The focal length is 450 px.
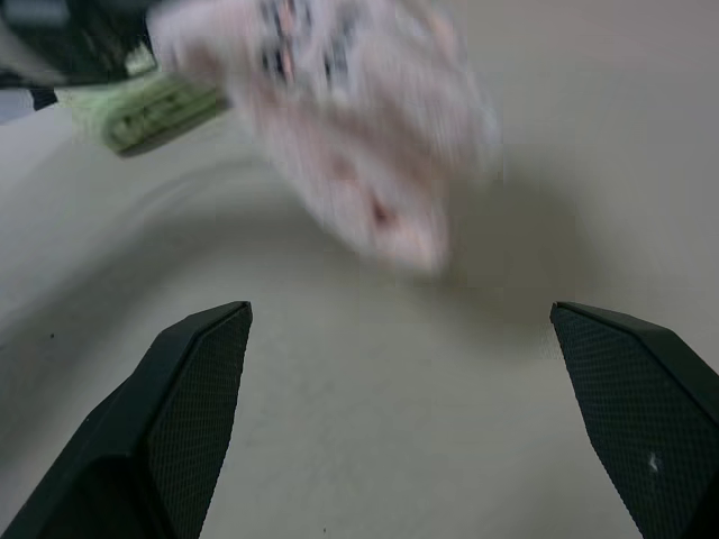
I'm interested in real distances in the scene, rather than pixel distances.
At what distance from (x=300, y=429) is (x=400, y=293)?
0.273 feet

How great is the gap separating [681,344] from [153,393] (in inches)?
3.25

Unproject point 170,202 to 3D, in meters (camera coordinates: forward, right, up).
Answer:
(0.327, -0.136, 0.049)

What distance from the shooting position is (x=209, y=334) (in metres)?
0.077

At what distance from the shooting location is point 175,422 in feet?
0.207

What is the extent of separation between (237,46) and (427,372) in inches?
5.93

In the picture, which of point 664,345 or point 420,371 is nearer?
point 664,345

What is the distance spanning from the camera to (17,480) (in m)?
0.195

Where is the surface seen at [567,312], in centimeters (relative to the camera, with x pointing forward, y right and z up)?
(9.6, 4.7, -1.0)

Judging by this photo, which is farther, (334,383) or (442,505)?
(334,383)

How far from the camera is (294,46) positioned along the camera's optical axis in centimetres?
15.4

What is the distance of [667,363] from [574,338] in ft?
0.087

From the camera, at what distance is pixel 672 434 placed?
0.065 m

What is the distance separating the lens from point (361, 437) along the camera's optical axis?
0.180 metres

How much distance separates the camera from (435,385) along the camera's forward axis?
190 millimetres

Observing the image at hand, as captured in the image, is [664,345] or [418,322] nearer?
[664,345]

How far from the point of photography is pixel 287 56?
15.6 centimetres
